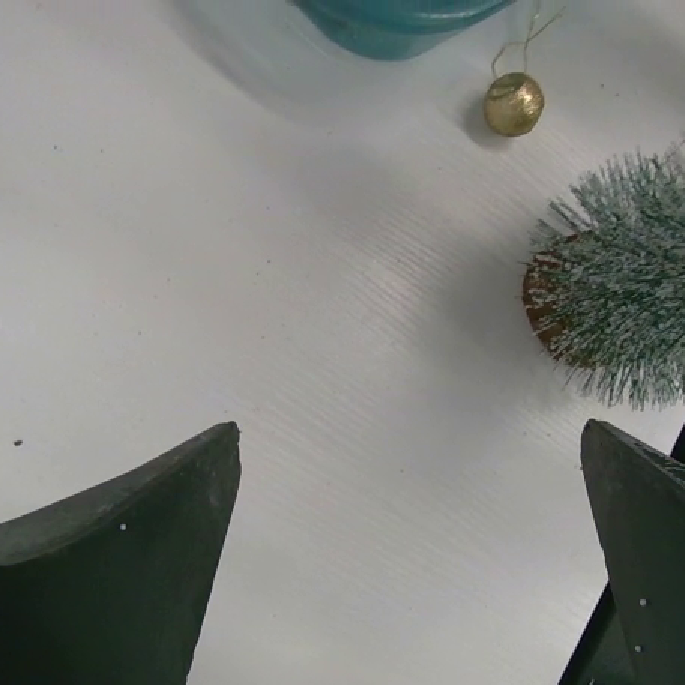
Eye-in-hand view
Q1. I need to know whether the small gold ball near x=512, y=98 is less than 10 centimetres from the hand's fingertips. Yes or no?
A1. no

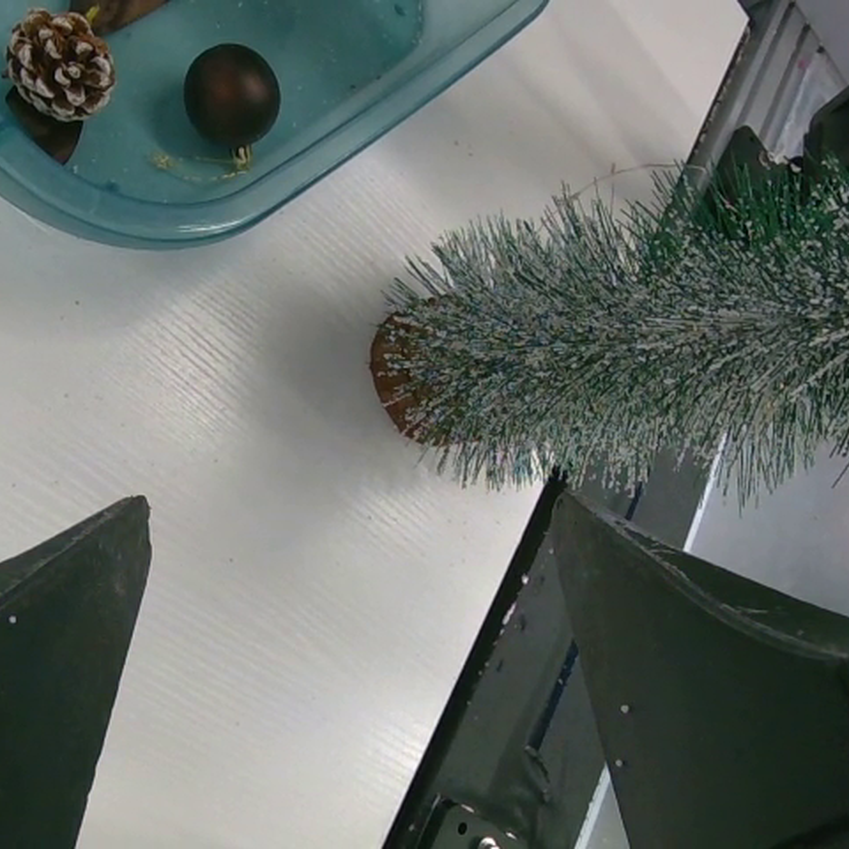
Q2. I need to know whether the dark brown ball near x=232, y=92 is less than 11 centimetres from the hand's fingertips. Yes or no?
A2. no

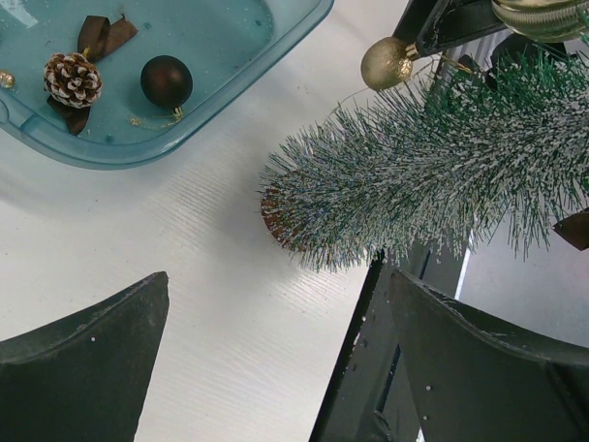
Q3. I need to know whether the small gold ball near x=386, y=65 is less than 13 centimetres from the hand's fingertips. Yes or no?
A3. no

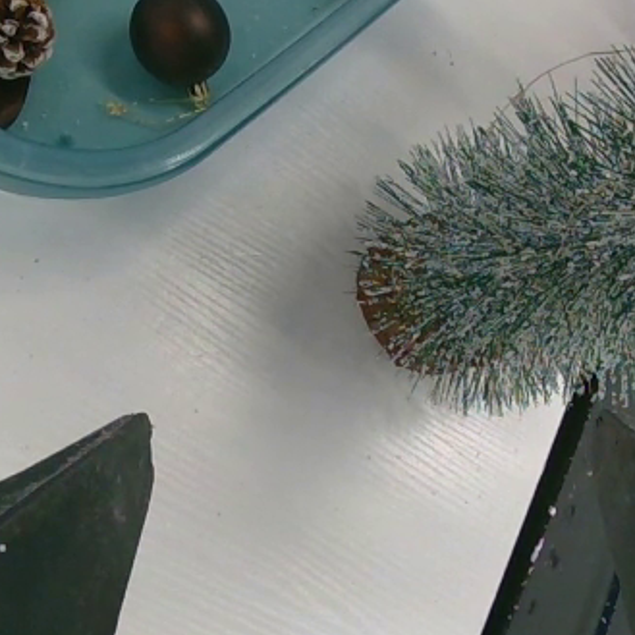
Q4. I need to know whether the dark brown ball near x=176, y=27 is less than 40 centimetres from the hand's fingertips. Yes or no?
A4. yes

